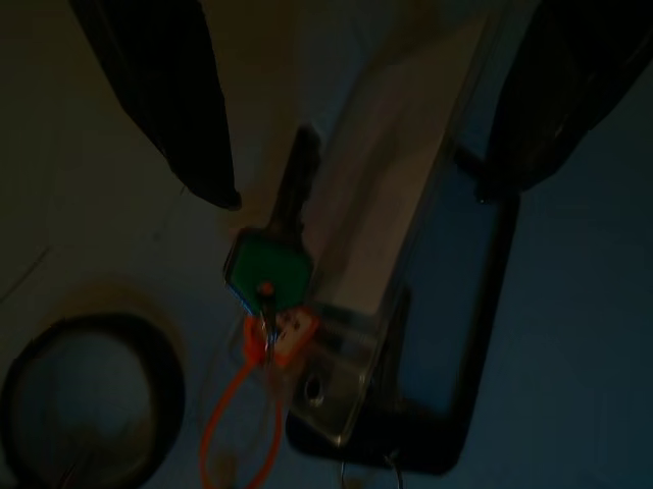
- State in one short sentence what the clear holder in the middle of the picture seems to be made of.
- It seems to be made of transparent plastic.
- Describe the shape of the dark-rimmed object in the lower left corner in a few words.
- Round, like a ring
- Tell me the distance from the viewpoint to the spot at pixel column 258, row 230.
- approx. 3.6 in
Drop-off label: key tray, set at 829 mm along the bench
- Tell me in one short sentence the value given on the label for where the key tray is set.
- The label sets the key tray at 829 mm along the bench.
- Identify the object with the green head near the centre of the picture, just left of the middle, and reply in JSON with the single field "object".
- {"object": "key"}
